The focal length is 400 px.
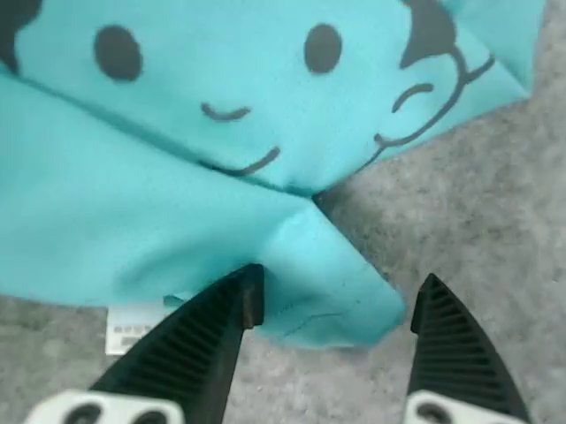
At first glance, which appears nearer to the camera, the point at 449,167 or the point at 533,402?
the point at 449,167

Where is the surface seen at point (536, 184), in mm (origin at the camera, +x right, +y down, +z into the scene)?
(82, -10, 134)

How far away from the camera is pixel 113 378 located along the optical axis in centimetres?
7.9

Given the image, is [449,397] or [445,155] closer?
[449,397]

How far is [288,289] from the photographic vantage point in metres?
0.121

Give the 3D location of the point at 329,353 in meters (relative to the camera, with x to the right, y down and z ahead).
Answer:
(0.013, 0.051, 0.143)

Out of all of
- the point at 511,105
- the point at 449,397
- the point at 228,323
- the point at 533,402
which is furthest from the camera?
the point at 533,402

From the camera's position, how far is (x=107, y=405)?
71mm

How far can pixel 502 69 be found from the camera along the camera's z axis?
0.365ft

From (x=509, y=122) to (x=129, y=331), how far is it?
14.3 cm

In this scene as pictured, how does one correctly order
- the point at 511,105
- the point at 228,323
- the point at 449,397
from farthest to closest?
the point at 511,105 → the point at 228,323 → the point at 449,397

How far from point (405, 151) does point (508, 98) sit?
3.3 centimetres

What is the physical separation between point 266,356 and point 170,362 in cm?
6.0

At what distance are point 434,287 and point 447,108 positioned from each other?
0.052 meters

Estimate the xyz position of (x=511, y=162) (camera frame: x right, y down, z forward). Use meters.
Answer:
(0.072, -0.016, 0.132)

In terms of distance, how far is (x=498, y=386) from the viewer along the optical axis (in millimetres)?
79

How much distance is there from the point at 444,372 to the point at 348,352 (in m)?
0.062

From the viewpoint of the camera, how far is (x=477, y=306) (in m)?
0.143

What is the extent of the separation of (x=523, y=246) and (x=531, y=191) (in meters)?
0.020

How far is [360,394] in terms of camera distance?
148 mm

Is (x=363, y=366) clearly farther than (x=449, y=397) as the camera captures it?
Yes

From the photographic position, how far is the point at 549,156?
5.23 inches

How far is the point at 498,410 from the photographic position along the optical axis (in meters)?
0.074
